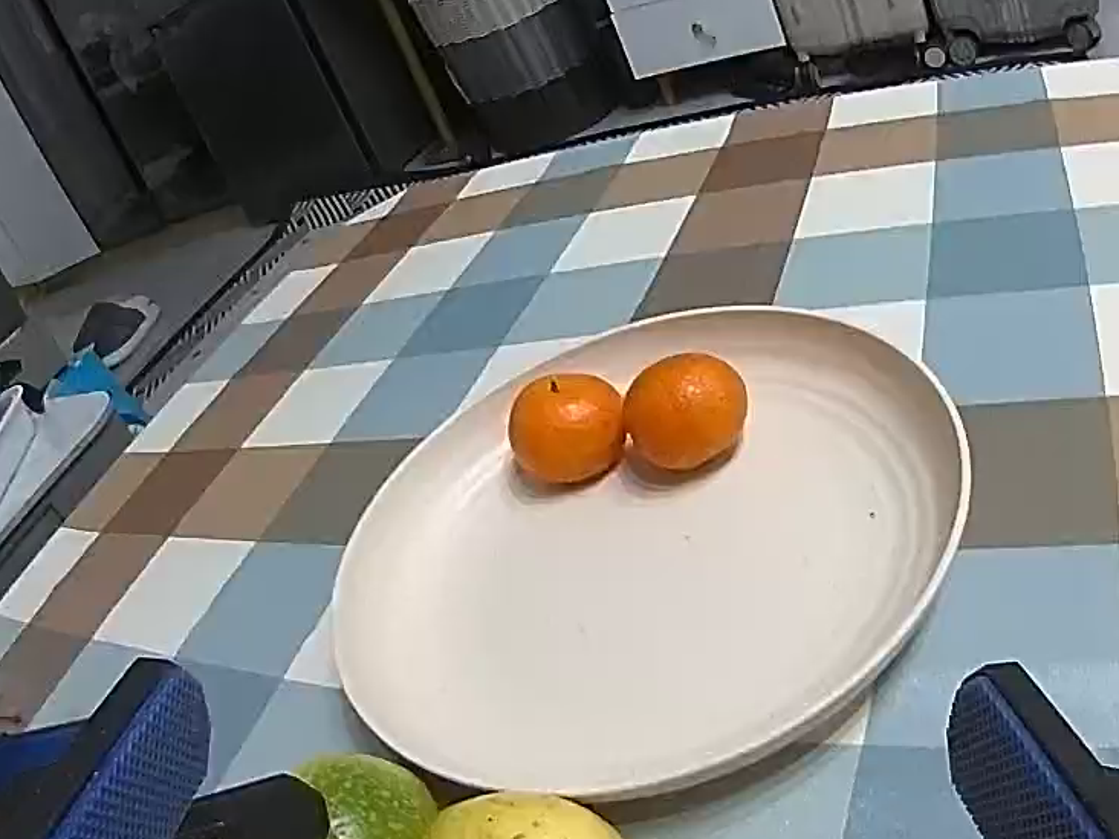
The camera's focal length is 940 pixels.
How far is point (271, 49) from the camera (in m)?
2.333
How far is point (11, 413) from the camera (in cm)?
88.4
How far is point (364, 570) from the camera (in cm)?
31.8
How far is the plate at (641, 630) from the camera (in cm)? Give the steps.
Physical size ≈ 20.1 cm
Edges: (354, 708), (955, 408)
Size in pixels = sqrt((955 - 354)^2 + (708 - 408)^2) = 672 px
Depth = focal length * physical size / size in pixels = 940 * 20.1 / 672 = 28.1 cm
